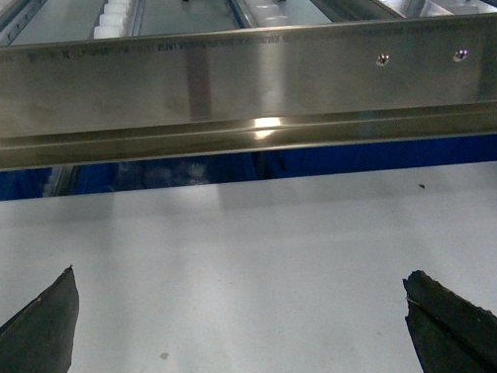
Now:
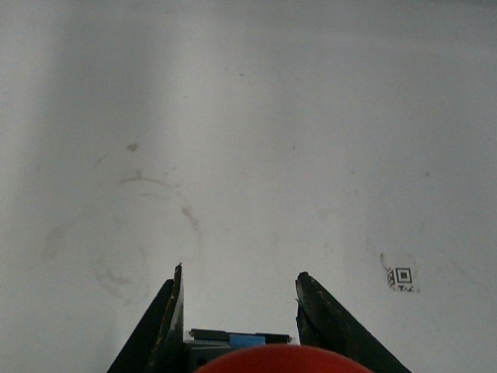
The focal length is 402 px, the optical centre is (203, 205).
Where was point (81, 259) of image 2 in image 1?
out of view
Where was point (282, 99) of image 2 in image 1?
[263, 295]
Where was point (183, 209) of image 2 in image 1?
out of view
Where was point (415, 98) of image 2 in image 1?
[356, 275]
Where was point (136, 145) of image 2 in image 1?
[166, 354]
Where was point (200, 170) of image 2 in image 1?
[216, 364]
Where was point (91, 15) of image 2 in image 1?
[117, 257]
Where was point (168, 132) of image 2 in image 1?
[188, 338]
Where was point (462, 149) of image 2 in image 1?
[399, 309]
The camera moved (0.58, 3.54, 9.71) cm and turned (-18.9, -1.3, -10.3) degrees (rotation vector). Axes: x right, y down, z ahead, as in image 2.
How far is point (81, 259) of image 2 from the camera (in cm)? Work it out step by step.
Match in image 1: out of view, so can't triangulate
Estimated depth: about 19.3 cm
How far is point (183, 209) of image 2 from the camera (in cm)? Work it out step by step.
Match in image 1: out of view, so can't triangulate
Estimated depth: about 20.5 cm
